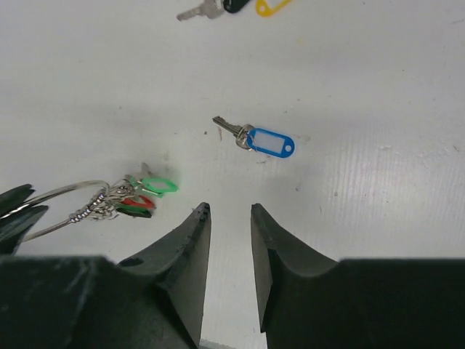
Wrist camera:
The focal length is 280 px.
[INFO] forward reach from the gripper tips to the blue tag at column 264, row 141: 13 cm
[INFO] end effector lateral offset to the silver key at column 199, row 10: Left by 4 cm
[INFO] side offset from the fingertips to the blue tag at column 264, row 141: Right by 3 cm
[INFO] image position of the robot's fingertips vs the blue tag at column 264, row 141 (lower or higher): Lower
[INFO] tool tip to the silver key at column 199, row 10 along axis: 24 cm
